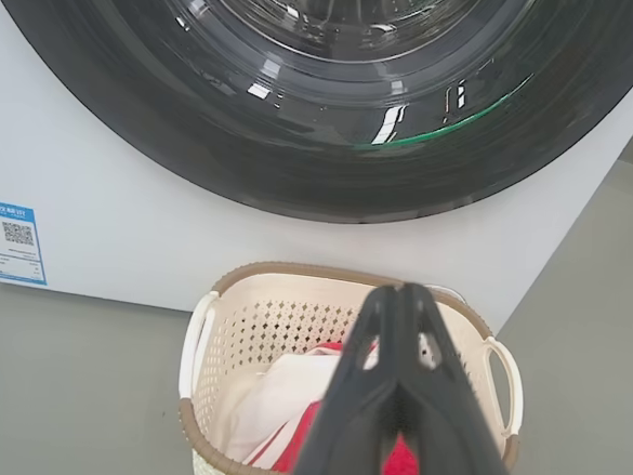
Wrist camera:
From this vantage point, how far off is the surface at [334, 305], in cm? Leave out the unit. 58.7
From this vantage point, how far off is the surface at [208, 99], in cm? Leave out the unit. 46.5
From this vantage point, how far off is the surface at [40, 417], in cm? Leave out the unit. 51.0
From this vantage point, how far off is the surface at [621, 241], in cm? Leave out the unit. 113.1
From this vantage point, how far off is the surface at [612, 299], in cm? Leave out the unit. 95.7
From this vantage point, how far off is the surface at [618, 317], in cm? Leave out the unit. 91.7
